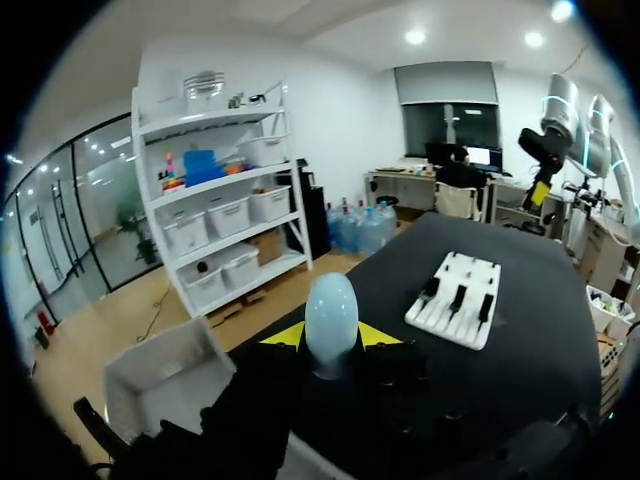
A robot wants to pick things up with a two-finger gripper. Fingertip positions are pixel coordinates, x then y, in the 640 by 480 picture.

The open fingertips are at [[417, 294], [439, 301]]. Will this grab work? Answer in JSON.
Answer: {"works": true}

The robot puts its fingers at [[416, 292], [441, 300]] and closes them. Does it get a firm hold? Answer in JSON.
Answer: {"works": true}

